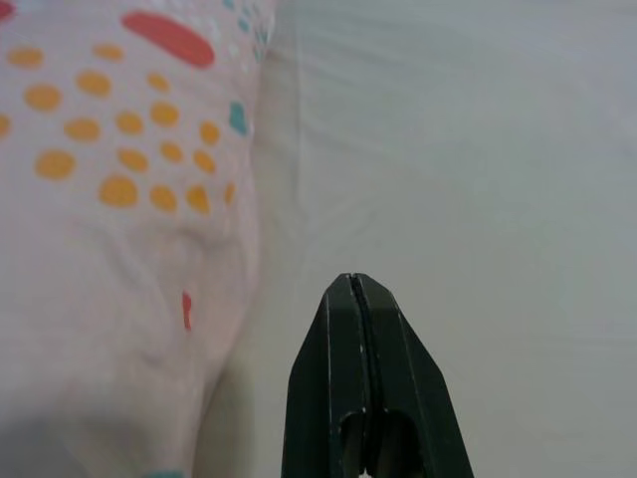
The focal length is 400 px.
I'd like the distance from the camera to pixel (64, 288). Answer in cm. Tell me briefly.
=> Pixel (64, 288) sits 12.3 centimetres from the camera.
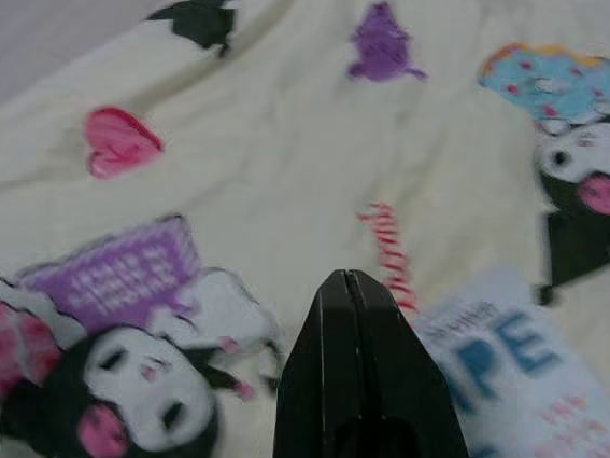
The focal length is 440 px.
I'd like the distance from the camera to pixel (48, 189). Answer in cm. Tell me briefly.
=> Pixel (48, 189) sits 38.1 centimetres from the camera.
